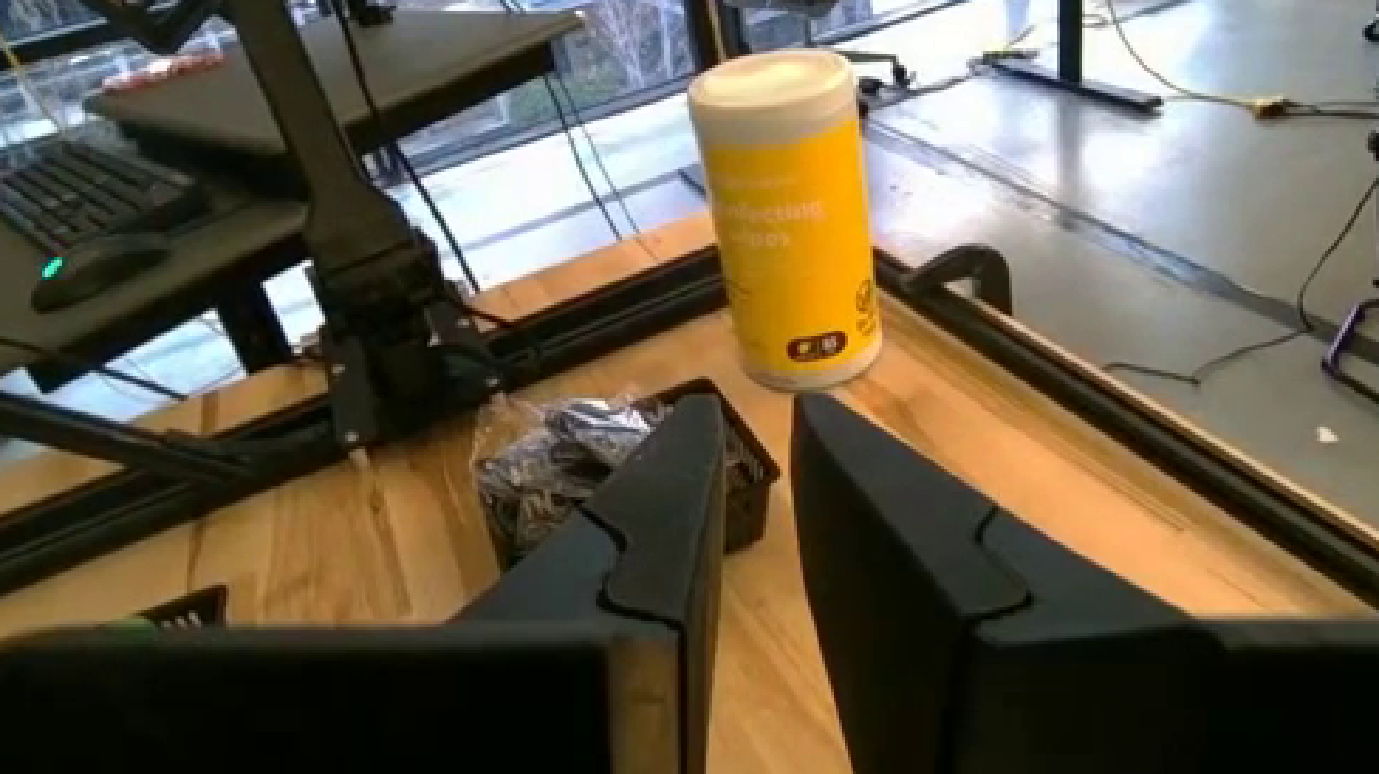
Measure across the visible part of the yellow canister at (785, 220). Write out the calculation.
Actual size ≈ 9.7 cm
Edge pixels: (717, 228), (866, 212)
Size in the image = √((866 − 717)² + (228 − 212)²) = 150 px
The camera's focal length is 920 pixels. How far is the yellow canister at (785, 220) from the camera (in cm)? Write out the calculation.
Distance = focal length × actual size ÷ size in the image = 920 × 9.7 ÷ 150 = 59.5 cm
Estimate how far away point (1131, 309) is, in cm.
207.8
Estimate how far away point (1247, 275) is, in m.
2.093
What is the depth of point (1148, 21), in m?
3.682
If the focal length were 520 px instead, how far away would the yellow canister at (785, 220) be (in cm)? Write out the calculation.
Distance = focal length × actual size ÷ size in the image = 520 × 9.7 ÷ 150 = 33.6 cm
